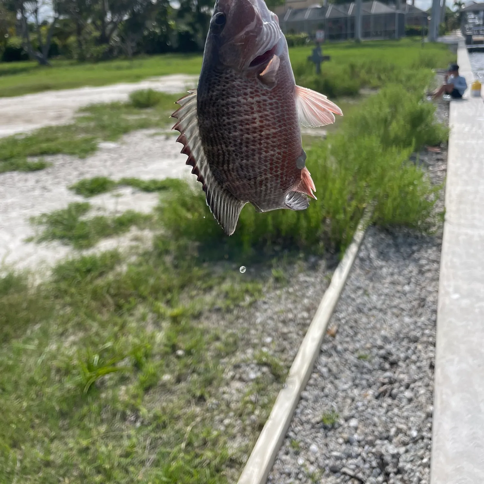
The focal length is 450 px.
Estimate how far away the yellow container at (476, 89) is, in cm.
1093.8
